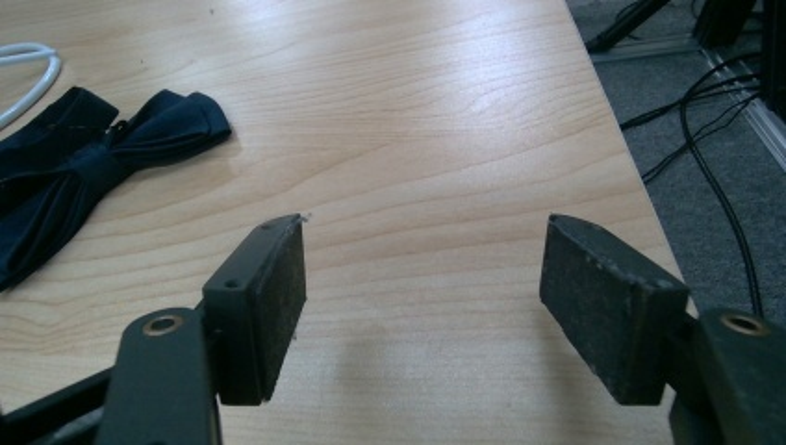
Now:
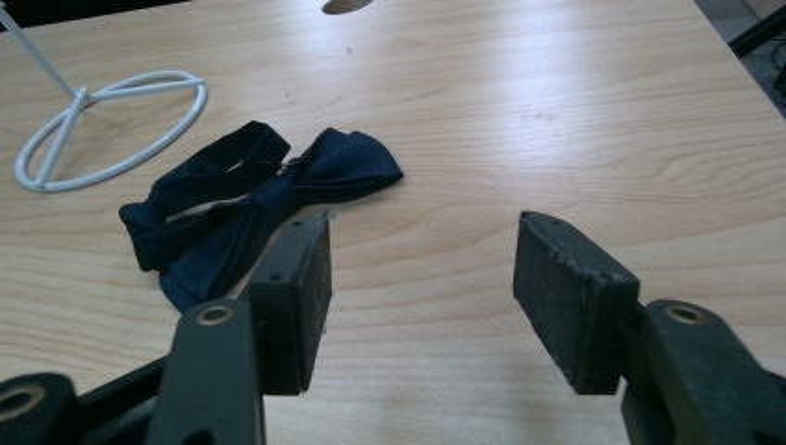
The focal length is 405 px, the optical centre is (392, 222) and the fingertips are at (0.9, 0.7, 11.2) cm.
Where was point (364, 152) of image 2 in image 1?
[194, 112]
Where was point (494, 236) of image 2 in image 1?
[304, 183]
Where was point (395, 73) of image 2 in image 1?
[251, 31]
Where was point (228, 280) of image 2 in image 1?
[37, 252]
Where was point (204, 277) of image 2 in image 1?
[7, 250]
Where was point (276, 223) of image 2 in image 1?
[102, 191]
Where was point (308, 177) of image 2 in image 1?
[130, 140]
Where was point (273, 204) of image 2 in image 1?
[91, 171]
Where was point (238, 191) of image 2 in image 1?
[48, 160]
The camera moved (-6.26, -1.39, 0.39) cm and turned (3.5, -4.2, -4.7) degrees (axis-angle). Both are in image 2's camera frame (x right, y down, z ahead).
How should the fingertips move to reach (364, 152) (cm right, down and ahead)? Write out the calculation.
In image 1: (194, 112)
Lens distortion: small
Corrected for the turn = (194, 112) rotated by (-3.5, 4.2, 4.7) degrees = (240, 127)
Shift in x = 240 - 364 = -124 px
Pixels from centre = 240 - 392 = -152 px
Depth = (focal length * move right - pixels from centre * move ahead) / shift = (405 * (-6.26) - (-152) * 0.39) / (-124) = (-2535.3 - (-59.28)) / (-124) = -2476.02 / (-124) = 20.0 cm
Right of the camera = (x - centre x) * depth / focal length = (364 - 392) * 20.0 / 405 = -1.4 cm
Down from the camera = (y - centre y) * depth / focal length = (152 - 222) * 20.0 / 405 = -3.5 cm
Offset = (right, down, depth) - fingertips = (-1.4, -3.5, 20.0) - (0.9, 0.7, 11.2) = (-2.3, -4.2, 8.8) cm
Would the fingertips close on that exact spot? no
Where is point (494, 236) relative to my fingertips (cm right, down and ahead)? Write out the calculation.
In image 1: (304, 183)
Lens distortion: small
Corrected for the turn = (304, 183) rotated by (-3.5, 4.2, 4.7) degrees = (337, 202)
Shift in x = 337 - 494 = -157 px
Pixels from centre = 337 - 392 = -55 px
Depth = (focal length * move right - pixels from centre * move ahead) / shift = (405 * (-6.26) - (-55) * 0.39) / (-157) = (-2535.3 - (-21.45)) / (-157) = -2513.85 / (-157) = 16.0 cm
Right of the camera = (x - centre x) * depth / focal length = (494 - 392) * 16.0 / 405 = 4.0 cm
Down from the camera = (y - centre y) * depth / focal length = (236 - 222) * 16.0 / 405 = 0.6 cm
Offset = (right, down, depth) - fingertips = (4.0, 0.6, 16.0) - (0.9, 0.7, 11.2) = (3.1, -0.1, 4.8) cm
Would the fingertips close on that exact spot? no
